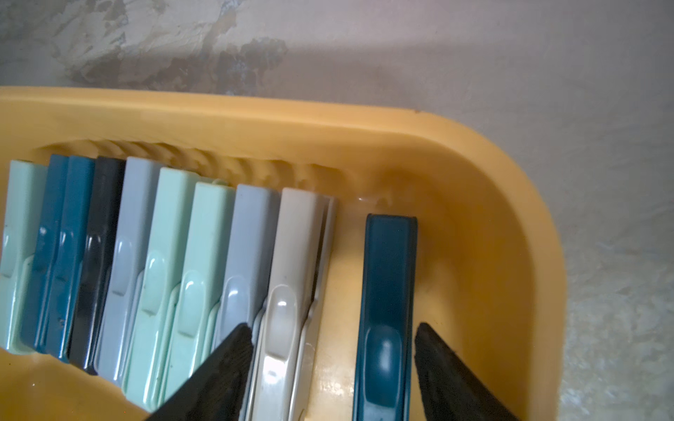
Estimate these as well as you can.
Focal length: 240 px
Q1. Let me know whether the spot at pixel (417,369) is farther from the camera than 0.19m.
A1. no

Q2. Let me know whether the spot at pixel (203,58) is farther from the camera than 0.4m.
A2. no

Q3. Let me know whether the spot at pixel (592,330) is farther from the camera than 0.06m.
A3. yes

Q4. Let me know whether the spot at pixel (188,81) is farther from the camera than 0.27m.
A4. no

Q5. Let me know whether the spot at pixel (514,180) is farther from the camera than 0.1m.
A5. no

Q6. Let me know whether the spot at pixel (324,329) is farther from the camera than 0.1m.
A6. yes

